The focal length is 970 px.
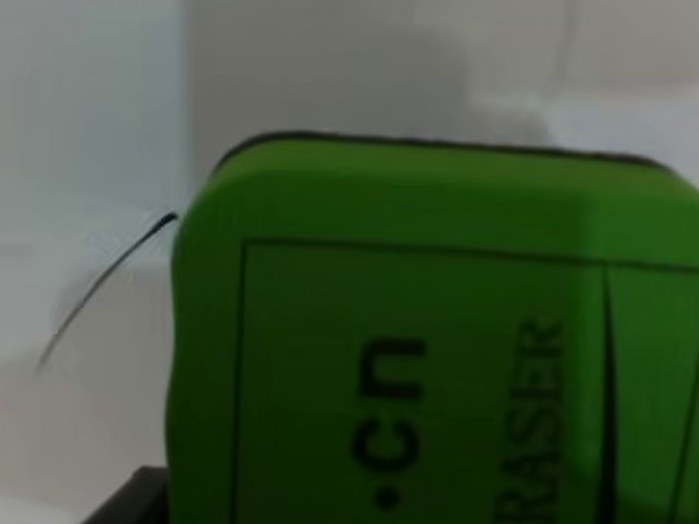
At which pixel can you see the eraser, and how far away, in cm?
[466,418], 9.2 cm

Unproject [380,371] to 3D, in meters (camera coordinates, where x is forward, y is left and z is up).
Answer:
(0.092, -0.003, -0.010)

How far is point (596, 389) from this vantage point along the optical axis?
9.1cm

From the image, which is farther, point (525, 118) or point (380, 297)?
point (525, 118)

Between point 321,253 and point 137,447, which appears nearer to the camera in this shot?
point 321,253

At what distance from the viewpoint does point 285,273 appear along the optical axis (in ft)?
0.294

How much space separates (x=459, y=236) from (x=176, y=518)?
1.50 inches

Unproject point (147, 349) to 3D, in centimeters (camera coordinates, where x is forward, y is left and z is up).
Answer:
(20.4, 4.1, -1.8)

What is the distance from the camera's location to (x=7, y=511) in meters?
0.214

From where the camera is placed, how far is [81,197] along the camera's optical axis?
19.6cm

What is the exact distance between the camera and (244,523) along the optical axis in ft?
0.311

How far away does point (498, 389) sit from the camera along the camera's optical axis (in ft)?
0.301

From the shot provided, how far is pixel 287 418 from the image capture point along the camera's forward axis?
93 millimetres

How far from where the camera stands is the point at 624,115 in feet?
0.649

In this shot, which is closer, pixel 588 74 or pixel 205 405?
pixel 205 405

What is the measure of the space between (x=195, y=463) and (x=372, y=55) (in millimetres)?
114

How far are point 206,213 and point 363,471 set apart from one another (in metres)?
0.029
